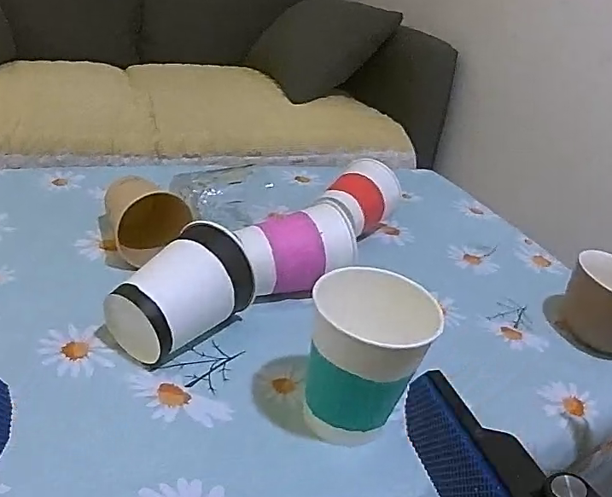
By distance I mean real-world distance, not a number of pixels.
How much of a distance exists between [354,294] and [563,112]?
0.81 metres

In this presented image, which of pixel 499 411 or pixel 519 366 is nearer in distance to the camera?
pixel 499 411

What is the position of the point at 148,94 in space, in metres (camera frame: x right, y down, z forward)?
(-0.324, -0.325, 1.034)

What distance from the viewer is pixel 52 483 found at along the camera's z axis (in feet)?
0.77

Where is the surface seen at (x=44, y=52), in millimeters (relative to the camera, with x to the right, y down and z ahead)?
(-648, -505, 1154)

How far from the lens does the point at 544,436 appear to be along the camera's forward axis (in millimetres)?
342

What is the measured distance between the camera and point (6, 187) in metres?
0.51

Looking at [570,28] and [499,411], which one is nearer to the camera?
[499,411]

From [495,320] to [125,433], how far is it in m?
0.34

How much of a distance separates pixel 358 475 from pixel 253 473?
6.2 centimetres

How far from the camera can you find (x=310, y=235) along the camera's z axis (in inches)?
16.47

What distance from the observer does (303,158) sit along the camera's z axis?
1037mm

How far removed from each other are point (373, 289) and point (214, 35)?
48.69 inches

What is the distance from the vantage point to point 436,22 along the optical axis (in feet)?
3.86

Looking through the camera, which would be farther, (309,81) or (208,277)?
(309,81)

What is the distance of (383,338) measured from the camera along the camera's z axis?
27.9 centimetres

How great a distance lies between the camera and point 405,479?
0.29 m

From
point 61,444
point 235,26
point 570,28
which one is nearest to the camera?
point 61,444

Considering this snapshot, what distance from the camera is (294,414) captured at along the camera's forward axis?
0.32 metres

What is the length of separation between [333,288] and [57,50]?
3.952 ft

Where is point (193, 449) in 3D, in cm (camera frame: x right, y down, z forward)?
(-6.1, 11.6, 28.1)

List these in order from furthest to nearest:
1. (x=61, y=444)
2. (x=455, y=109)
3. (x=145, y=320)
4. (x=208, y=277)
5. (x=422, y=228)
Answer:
(x=455, y=109) → (x=422, y=228) → (x=208, y=277) → (x=145, y=320) → (x=61, y=444)

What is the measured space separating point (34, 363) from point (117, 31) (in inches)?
46.78
